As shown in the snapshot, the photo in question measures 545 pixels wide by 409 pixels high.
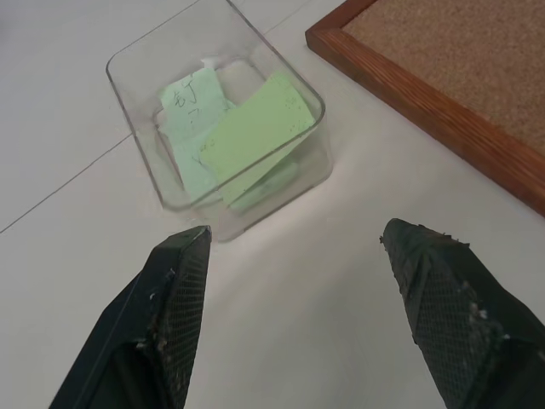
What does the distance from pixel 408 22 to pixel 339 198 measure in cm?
14.2

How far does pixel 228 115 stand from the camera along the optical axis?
0.771 feet

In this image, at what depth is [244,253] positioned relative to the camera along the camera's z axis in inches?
8.36

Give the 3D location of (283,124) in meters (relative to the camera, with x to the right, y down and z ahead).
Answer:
(0.006, -0.051, 0.208)

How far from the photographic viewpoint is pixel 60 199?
27.5 cm

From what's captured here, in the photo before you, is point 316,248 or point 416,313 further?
point 316,248

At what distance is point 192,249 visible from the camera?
0.082 metres

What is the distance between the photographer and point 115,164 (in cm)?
27.2

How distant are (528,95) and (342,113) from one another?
0.351 ft

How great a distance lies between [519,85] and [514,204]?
0.233ft

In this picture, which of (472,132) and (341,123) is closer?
(472,132)

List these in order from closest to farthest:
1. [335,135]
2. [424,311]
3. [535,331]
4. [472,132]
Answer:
1. [535,331]
2. [424,311]
3. [472,132]
4. [335,135]

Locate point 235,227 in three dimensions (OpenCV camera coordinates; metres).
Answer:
(-0.024, 0.014, 0.213)

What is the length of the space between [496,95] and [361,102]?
0.264 feet

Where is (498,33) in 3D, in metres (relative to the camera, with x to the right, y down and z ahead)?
(0.144, -0.111, 0.211)

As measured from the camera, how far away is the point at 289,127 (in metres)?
0.205

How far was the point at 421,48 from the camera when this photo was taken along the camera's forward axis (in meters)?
0.223

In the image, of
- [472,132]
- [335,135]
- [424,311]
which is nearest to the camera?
[424,311]

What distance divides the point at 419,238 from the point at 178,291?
0.059 metres

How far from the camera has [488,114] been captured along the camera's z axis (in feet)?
0.617

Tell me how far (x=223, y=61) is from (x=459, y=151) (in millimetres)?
210

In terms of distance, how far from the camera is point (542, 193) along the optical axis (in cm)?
16.3
